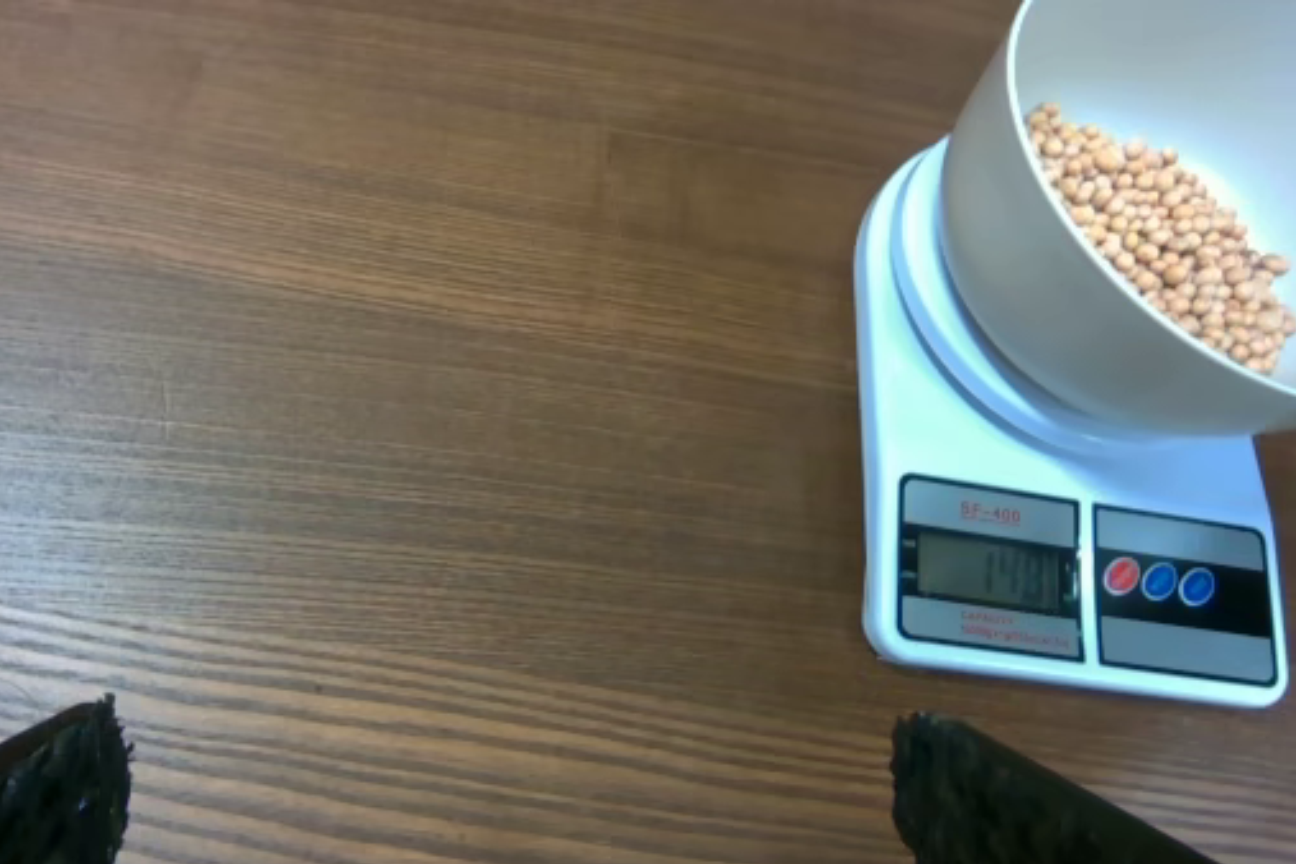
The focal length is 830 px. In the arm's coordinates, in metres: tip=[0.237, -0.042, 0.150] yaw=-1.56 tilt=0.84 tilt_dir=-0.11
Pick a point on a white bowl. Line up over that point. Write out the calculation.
White bowl: at (1207, 75)
Where the gripper would land: (451, 776)
Gap right in the picture: about 0.257 m
Gap up in the picture: about 0.238 m
Picture right, in the arm's axes = (cos(yaw), sin(yaw)) = (cos(-1.56), sin(-1.56)) = (0.011, -1.000)
Picture up, in the arm's axes = (-sin(yaw), cos(yaw)) = (1.000, 0.011)
Move = gap right * picture right + gap up * picture up = 0.257 * (0.011, -1.000) + 0.238 * (1.000, 0.011) = (0.241, -0.254) m
New position = tip + move = (0.237, -0.042) + (0.241, -0.254) = (0.478, -0.296) m
Distance to move = sqrt(0.241^2 + (-0.254)^2) = 0.350 m
Lined up before the move (within 0.02 m)? 0.350 >= 0.02, so no
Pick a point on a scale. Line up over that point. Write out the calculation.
Scale: at (1072, 563)
Where the gripper would land: (451, 776)
Gap right in the picture: about 0.206 m
Gap up in the picture: about 0.070 m
Picture right, in the arm's axes = (cos(yaw), sin(yaw)) = (cos(-1.56), sin(-1.56)) = (0.011, -1.000)
Picture up, in the arm's axes = (-sin(yaw), cos(yaw)) = (1.000, 0.011)
Move = gap right * picture right + gap up * picture up = 0.206 * (0.011, -1.000) + 0.070 * (1.000, 0.011) = (0.072, -0.205) m
New position = tip + move = (0.237, -0.042) + (0.072, -0.205) = (0.309, -0.247) m
Distance to move = sqrt(0.072^2 + (-0.205)^2) = 0.217 m
Lined up before the move (within 0.02 m)? 0.217 >= 0.02, so no
